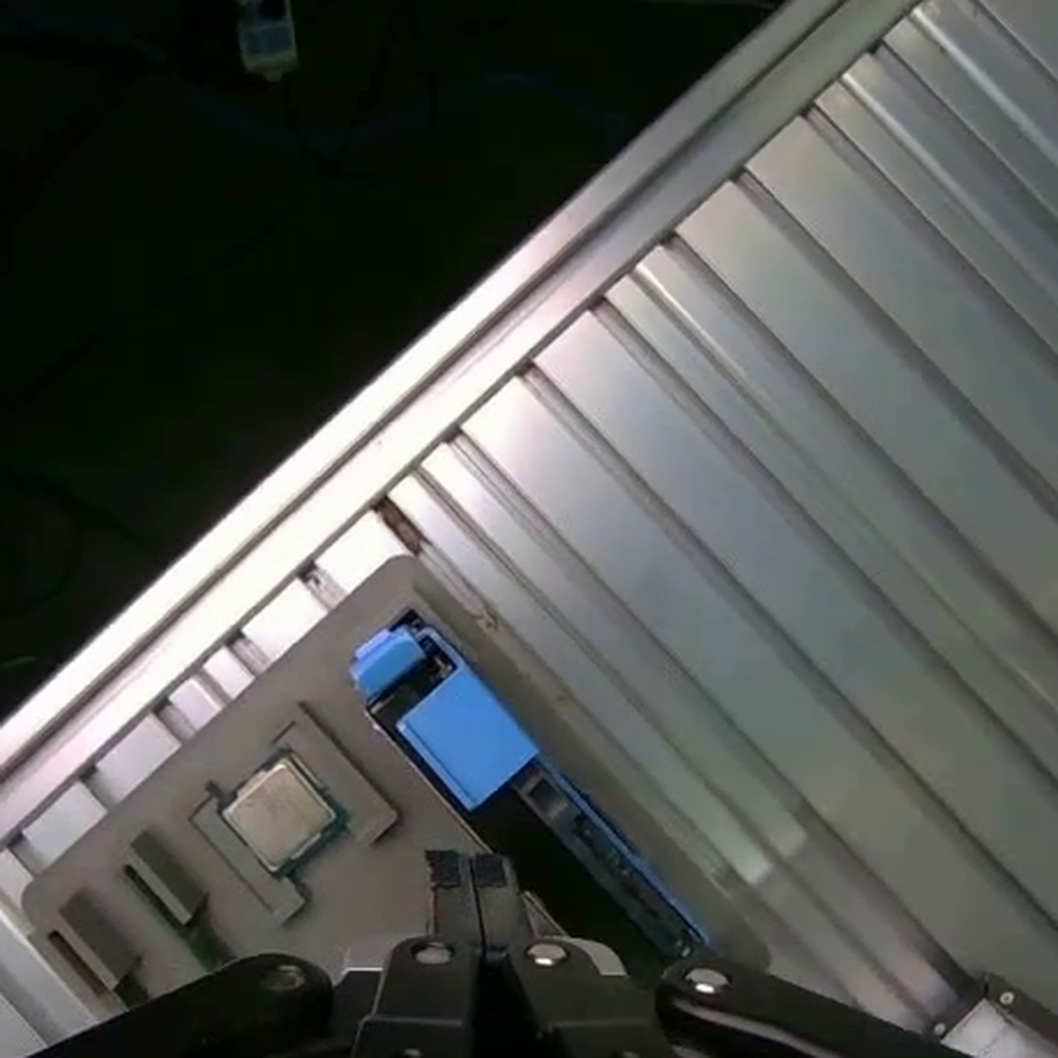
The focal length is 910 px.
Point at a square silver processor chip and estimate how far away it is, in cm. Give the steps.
Pixel: (280, 814)
Edge pixels: (249, 779), (309, 847)
Size in pixels = √((309 - 249)² + (847 - 779)²) = 91 px
True size ≈ 3.4 cm
Depth = focal length × true size / size in pixels = 910 × 3.4 / 91 = 34.0 cm
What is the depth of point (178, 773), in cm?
35.4
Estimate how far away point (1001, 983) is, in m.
0.347
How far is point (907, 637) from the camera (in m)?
0.364
